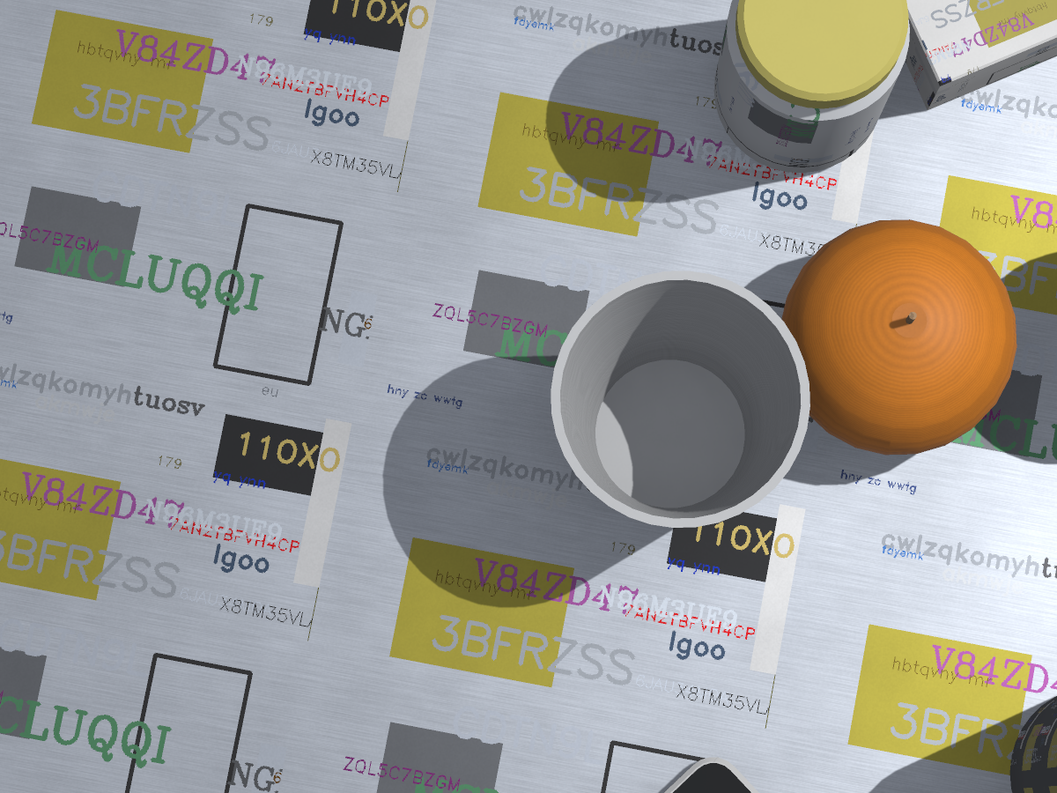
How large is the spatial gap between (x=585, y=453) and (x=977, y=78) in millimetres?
195

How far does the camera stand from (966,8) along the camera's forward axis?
110.5 cm

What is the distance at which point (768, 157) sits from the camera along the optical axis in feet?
3.67

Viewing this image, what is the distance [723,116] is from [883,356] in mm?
119

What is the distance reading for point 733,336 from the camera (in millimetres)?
1074

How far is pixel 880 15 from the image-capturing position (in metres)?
1.03

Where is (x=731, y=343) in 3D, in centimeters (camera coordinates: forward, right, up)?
(108.2, 6.9, 1.8)

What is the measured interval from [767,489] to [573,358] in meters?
0.08

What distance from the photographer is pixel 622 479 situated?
1120 millimetres

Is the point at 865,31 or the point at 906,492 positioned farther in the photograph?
the point at 906,492

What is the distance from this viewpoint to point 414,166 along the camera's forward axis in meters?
1.14

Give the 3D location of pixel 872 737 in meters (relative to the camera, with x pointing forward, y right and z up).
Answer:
(1.112, 0.119, -0.119)

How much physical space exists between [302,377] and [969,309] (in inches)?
9.34

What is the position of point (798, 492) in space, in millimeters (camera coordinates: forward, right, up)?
(1123, 95, -34)

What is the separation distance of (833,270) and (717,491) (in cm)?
9.7

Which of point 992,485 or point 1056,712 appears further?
point 992,485

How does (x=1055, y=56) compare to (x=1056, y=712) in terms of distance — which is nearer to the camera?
(x=1056, y=712)

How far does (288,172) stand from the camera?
44.87 inches

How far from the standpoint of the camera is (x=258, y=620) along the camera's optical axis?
3.671 ft

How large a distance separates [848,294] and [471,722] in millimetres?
200

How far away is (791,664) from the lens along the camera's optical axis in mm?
1115
